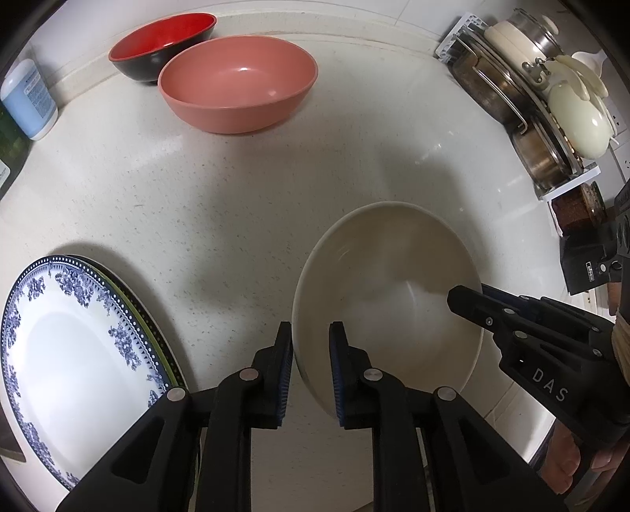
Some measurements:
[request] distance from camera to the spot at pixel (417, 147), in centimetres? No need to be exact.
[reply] ~22 cm.
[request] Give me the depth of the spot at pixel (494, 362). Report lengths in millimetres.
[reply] ~187 mm.
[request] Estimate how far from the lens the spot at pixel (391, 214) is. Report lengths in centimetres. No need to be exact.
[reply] ~13 cm.
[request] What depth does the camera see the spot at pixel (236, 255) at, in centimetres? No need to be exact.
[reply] ~15 cm.
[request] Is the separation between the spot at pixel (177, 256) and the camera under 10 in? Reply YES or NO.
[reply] YES.
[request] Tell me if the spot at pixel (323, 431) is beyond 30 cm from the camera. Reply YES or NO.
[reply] NO.
